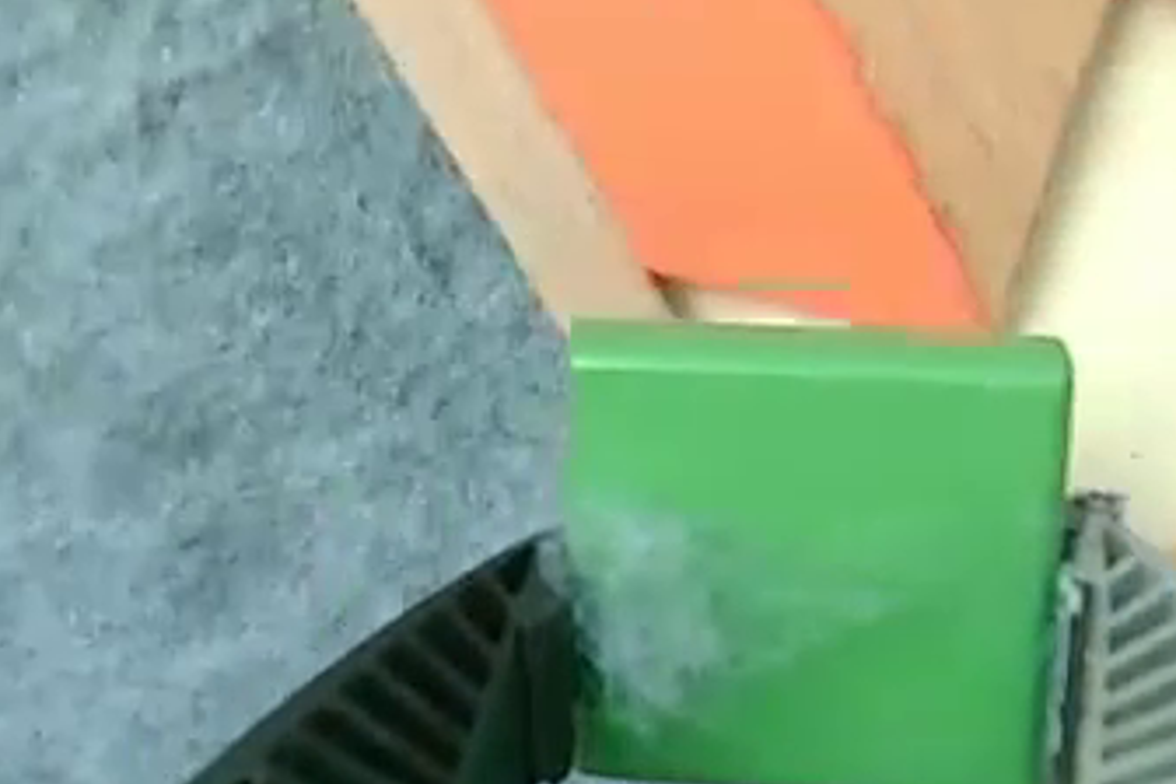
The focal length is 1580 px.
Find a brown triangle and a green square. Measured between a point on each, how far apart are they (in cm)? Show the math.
Brown triangle: at (967, 12), depth ≈ 14.0 cm
Green square: at (810, 512), depth ≈ 11.8 cm
Difference across the image ≈ 4.5 cm
Depth difference = 14.0 − 11.8 = 2.2 cm
Distance = √(difference across the image² + depth difference²) = √(4.5² + 2.2²) = 5.0 cm
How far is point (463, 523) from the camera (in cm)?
16.5
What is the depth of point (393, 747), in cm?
10.3
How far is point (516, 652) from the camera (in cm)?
11.5
